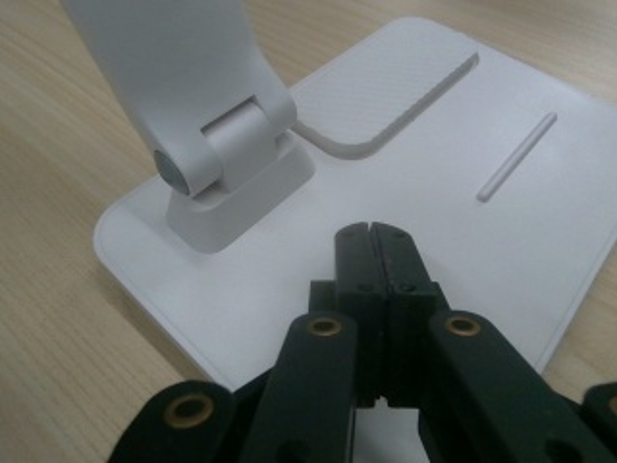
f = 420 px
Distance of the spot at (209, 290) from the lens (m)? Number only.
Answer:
0.115
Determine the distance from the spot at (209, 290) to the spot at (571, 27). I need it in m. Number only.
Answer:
0.235
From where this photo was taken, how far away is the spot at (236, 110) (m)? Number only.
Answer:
0.110
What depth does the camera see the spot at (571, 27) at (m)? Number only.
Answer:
0.218
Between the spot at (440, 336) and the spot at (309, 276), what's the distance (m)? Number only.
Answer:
0.055
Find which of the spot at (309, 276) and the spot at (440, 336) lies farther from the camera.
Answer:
spot at (309, 276)
